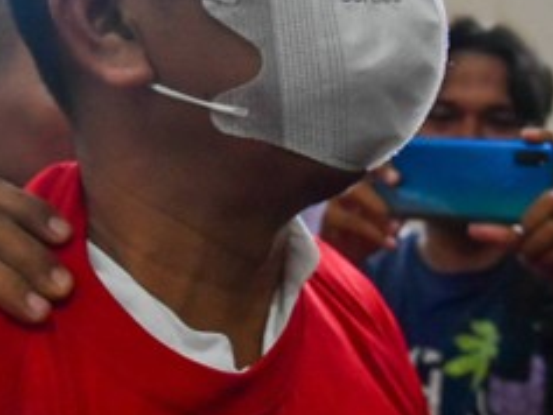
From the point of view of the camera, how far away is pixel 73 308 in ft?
2.51

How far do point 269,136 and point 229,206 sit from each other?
0.24ft

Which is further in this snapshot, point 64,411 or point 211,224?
point 211,224

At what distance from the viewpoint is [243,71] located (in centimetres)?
82

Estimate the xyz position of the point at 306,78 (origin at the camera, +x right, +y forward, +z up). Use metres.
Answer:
(0.02, 0.82, 0.10)

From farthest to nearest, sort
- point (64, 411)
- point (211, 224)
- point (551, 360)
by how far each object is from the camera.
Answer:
1. point (551, 360)
2. point (211, 224)
3. point (64, 411)

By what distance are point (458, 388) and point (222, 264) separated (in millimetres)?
786

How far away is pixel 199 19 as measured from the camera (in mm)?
810

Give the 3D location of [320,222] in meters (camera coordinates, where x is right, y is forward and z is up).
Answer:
(0.06, 1.56, -0.02)

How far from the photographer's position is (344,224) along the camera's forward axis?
1477 millimetres

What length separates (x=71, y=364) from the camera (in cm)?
74

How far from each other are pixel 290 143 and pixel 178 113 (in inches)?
3.6

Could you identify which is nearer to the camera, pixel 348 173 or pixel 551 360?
pixel 348 173

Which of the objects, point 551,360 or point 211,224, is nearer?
point 211,224

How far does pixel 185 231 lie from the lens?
85 centimetres

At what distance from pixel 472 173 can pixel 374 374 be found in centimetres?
46

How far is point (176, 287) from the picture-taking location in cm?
84

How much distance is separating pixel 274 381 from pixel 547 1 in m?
2.89

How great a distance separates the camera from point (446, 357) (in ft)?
5.19

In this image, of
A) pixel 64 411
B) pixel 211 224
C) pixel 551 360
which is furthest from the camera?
pixel 551 360

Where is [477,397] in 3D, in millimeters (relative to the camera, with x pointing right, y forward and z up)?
(283, 1547, -270)

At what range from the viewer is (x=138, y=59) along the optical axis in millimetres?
817

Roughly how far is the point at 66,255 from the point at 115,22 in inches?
7.6
